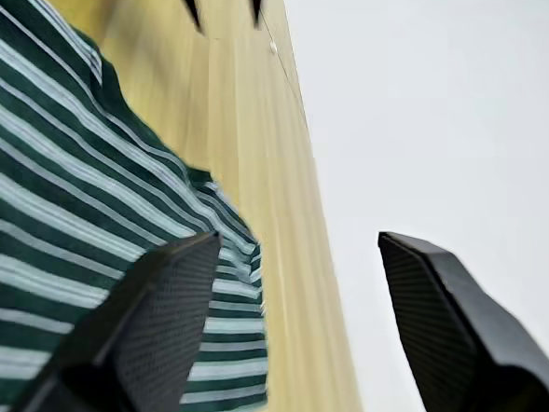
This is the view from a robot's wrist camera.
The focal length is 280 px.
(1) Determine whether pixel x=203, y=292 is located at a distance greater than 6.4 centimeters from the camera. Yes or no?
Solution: Yes
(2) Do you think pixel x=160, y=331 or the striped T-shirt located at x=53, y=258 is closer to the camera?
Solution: Pixel x=160, y=331
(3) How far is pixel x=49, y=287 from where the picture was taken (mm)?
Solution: About 145 millimeters
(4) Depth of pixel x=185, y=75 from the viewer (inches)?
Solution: About 12.4 inches
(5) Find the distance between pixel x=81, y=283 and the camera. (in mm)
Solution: About 156 millimeters
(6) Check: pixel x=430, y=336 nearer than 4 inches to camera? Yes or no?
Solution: Yes
